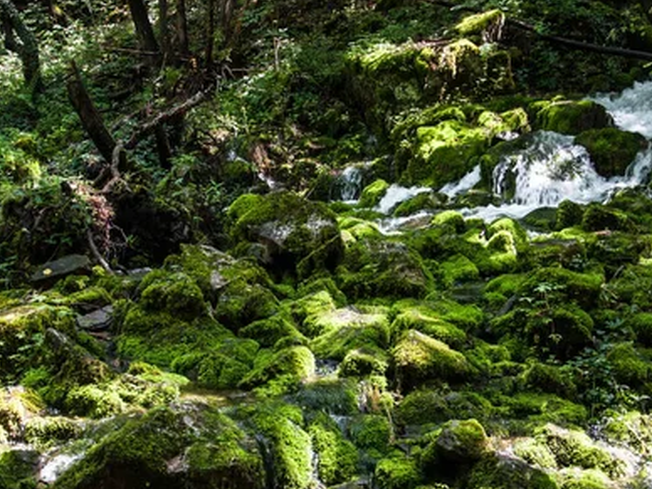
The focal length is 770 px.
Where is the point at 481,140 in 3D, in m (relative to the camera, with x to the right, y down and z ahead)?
(2.67, -1.78, 13.35)

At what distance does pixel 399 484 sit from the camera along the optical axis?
214 inches

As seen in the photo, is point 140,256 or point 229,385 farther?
point 140,256

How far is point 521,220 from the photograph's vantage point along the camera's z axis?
11279 millimetres

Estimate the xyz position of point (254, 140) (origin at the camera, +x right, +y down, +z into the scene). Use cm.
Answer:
(-136, -197, 1476)

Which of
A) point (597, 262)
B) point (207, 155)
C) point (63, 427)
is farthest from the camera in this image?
point (207, 155)

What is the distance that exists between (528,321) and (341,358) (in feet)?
6.32

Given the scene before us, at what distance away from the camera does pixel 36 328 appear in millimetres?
7360

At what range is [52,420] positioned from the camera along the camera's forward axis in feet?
19.4

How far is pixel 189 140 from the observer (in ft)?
48.9

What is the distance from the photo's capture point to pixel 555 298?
785cm

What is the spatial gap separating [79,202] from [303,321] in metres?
3.46

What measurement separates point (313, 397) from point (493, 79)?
10076mm

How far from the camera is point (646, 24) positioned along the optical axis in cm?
1437

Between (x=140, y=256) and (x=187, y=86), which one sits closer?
(x=140, y=256)

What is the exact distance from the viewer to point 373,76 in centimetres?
1532

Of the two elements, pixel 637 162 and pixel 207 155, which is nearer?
pixel 637 162

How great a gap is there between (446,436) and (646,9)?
1241cm

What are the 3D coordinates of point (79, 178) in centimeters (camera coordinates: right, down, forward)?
(-321, -85, 1010)

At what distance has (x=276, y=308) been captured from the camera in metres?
8.32

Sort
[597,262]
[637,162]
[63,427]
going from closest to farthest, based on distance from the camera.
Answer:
[63,427], [597,262], [637,162]

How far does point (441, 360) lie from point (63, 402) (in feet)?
10.8

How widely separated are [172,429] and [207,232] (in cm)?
644
